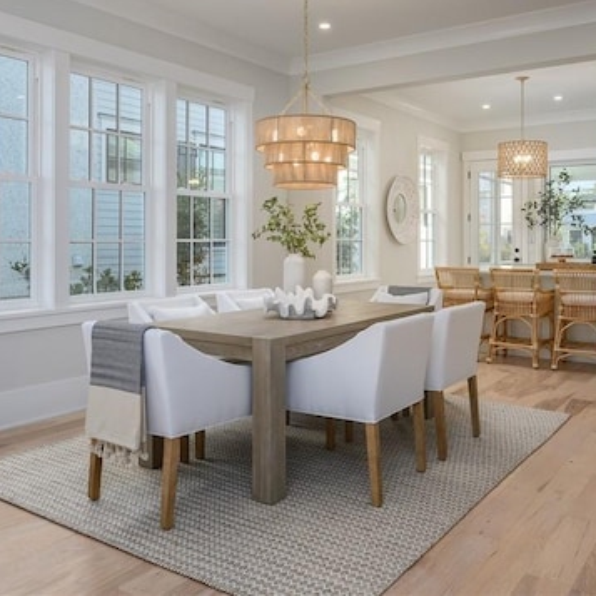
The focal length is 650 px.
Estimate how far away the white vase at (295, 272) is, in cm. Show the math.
Opposite edges: (294, 253), (293, 291)
Physical span ≈ 22.8 cm
Span in the image = √((294 - 293)² + (291 - 253)²) = 38 px
Distance from the camera = focal length × physical span / span in the image = 650 × 22.8 / 38 = 390.0 cm
